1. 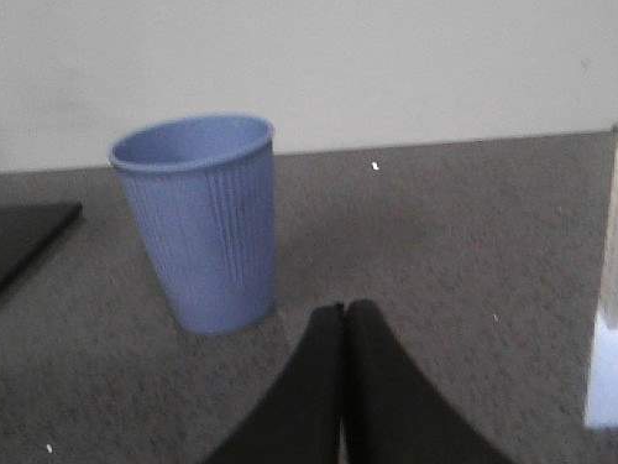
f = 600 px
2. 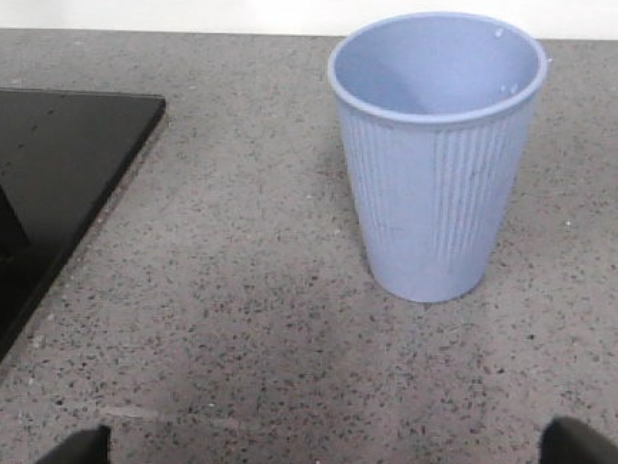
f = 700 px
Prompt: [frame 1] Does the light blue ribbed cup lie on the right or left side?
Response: left

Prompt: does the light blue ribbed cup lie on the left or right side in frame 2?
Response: right

